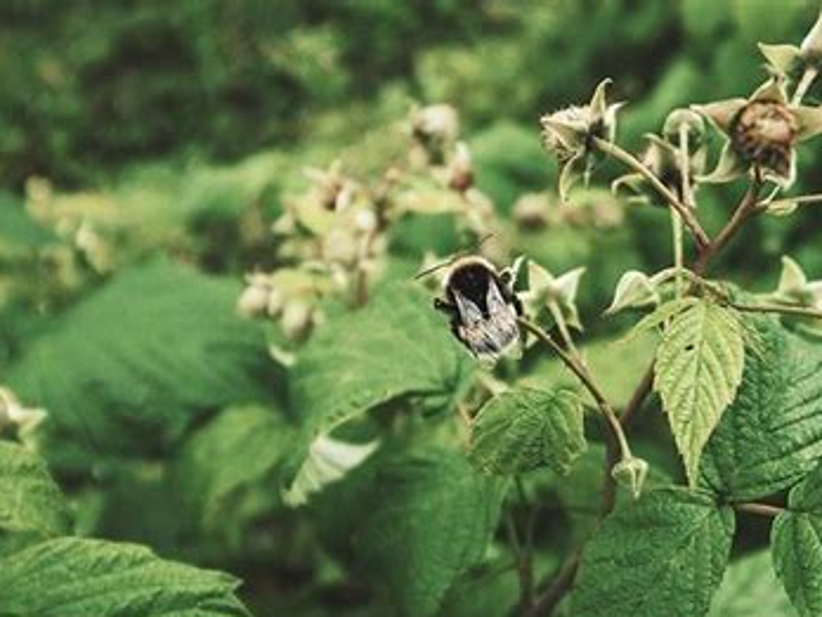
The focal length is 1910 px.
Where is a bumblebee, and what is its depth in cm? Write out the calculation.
Location: (483, 306)
Edge pixels: (461, 258), (501, 355)
Size in pixels = sqrt((501 - 461)**2 + (355 - 258)**2) = 105 px
Physical size ~ 1.5 cm
Depth = focal length * physical size / size in pixels = 1910 * 1.5 / 105 = 27.3 cm
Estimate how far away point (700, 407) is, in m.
0.262
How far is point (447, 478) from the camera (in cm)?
32.8
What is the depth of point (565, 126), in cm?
28.3
